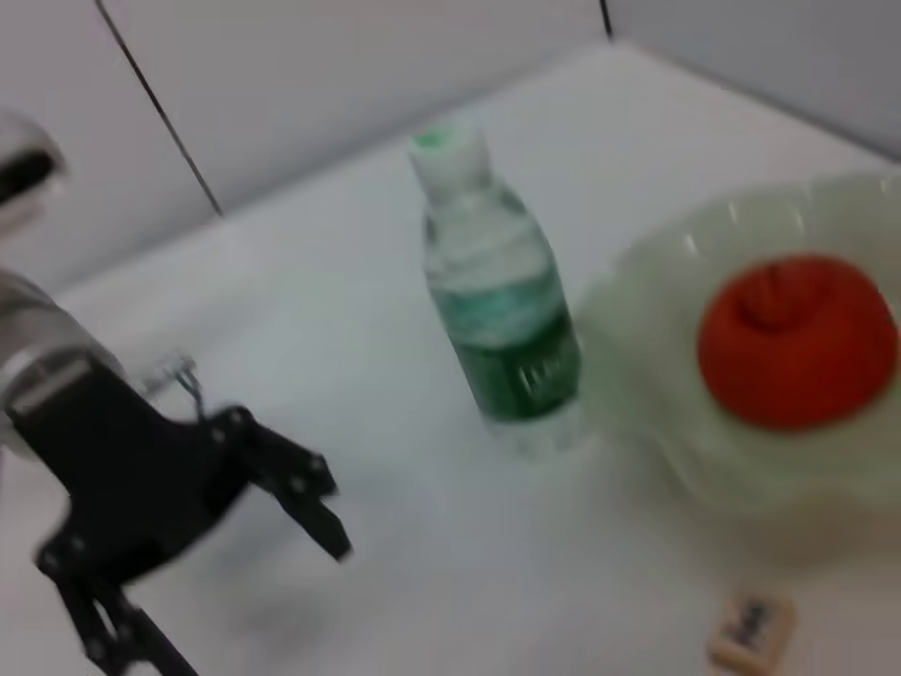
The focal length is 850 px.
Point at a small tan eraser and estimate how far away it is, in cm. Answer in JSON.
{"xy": [749, 641], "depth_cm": 31.8}
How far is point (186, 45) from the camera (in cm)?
71.2
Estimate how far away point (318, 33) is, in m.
0.737
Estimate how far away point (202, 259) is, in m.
0.719
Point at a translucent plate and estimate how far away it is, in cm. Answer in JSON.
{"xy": [639, 316], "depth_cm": 43.5}
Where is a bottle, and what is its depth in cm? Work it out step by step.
Pixel: (493, 278)
Endpoints: (437, 308), (554, 269)
Size in the image = sqrt((554 - 437)^2 + (308 - 269)^2) = 123 px
Physical size: about 5.6 cm
Distance = focal length * physical size / size in the image = 850 * 5.6 / 123 = 38.7 cm
